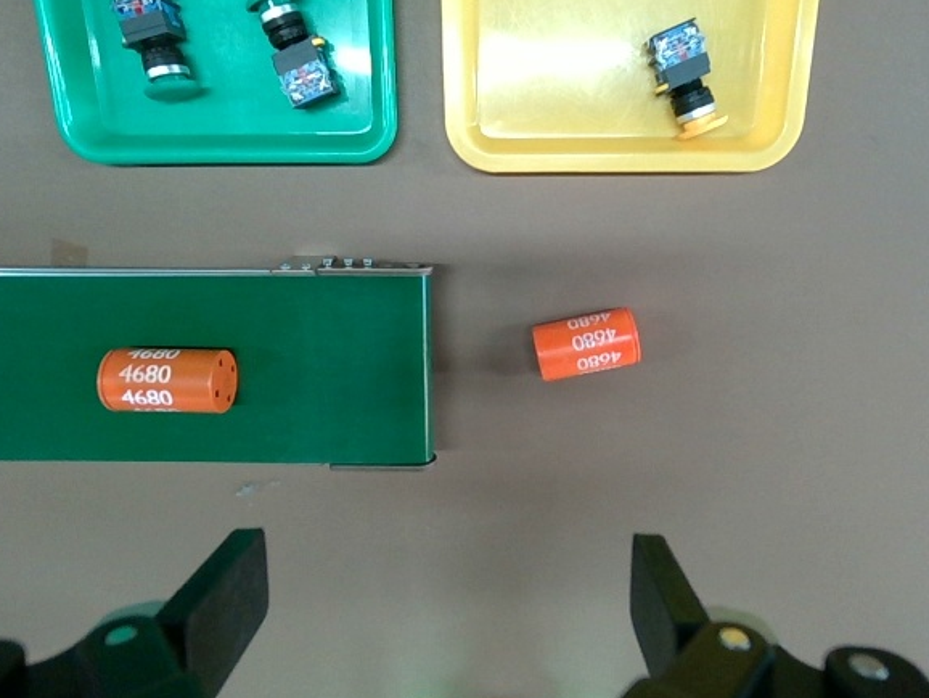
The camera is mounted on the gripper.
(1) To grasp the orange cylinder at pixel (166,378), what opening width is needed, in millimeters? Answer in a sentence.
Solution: The orange cylinder at pixel (166,378) measures 44 mm across.
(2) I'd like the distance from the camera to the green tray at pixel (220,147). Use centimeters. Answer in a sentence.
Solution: The distance between the lens and the green tray at pixel (220,147) is 47.0 cm.
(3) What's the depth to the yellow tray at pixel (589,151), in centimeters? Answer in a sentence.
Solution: The range from the camera to the yellow tray at pixel (589,151) is 47.0 cm.
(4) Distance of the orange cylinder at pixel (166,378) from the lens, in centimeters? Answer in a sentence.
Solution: The orange cylinder at pixel (166,378) sits 44.0 cm from the camera.
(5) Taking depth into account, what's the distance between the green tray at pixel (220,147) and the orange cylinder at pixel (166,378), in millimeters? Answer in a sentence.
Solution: Going straight from the green tray at pixel (220,147) to the orange cylinder at pixel (166,378) covers 178 mm.
